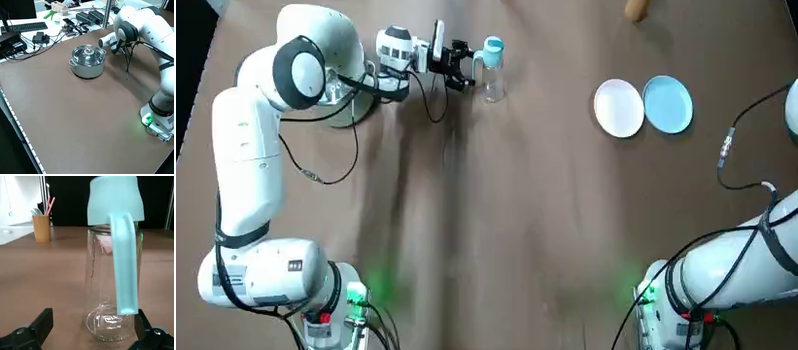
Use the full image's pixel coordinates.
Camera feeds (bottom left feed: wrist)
Operator: I need the offset from my fingertips to the jar near [110, 295] along my own left/right, up/down and forward/back axes. I need it in inches. Tell me briefly.
Robot: It's 0.7 inches to the right, 0.3 inches up and 1.0 inches forward.
Operator: How far is the lid near [115, 200] from the fingertips, broken down into sideways, up-down and forward-back, in inches? Tell me briefly.
Robot: Move the gripper 0.8 inches to the right, 4.5 inches up and 0.2 inches back.
